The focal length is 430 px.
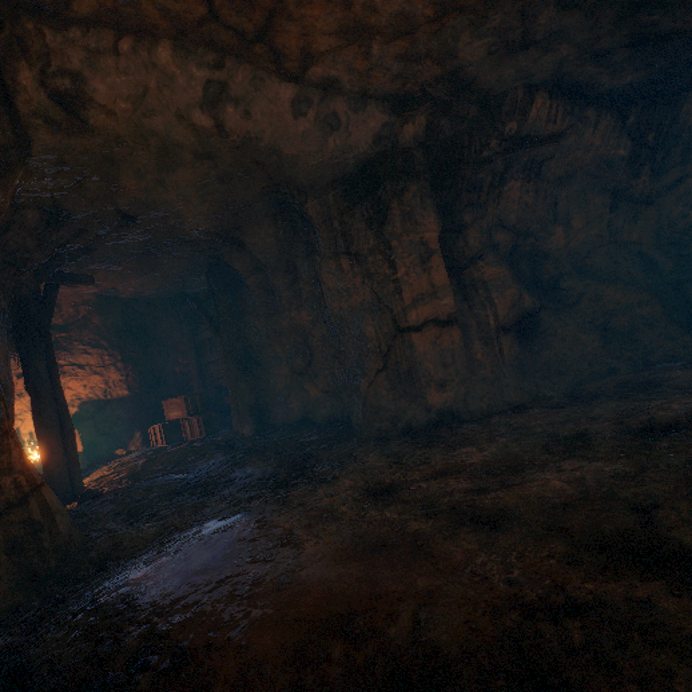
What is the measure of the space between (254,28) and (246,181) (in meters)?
2.32

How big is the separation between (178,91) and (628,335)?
27.9 ft

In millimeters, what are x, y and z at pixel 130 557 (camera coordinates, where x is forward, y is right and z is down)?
(4198, -2029, 2005)

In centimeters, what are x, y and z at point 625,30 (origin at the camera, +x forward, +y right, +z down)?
(576, 395, -445)

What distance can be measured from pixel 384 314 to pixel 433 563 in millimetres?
4623

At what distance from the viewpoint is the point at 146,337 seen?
13.7 metres

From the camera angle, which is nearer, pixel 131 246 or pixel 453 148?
pixel 453 148

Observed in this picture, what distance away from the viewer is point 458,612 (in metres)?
2.20

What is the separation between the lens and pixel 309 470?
6004 mm

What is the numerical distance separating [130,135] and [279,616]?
5.27 m

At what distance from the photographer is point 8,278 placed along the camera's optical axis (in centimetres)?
675

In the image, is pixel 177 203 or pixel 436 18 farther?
pixel 177 203

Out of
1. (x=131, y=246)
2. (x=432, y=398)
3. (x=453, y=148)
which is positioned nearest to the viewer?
(x=432, y=398)

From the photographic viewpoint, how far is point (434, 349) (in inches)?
269

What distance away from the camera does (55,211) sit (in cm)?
668

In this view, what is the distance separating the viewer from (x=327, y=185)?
728 cm

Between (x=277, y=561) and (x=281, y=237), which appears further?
(x=281, y=237)

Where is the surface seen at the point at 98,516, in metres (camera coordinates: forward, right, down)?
(6.13, -3.39, 2.34)

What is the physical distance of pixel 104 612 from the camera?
2.97 m

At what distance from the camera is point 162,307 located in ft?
46.2

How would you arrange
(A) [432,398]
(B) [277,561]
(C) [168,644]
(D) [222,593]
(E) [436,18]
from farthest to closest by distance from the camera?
(A) [432,398], (E) [436,18], (B) [277,561], (D) [222,593], (C) [168,644]

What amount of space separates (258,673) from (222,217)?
7421 mm

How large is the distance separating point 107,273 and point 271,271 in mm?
3916
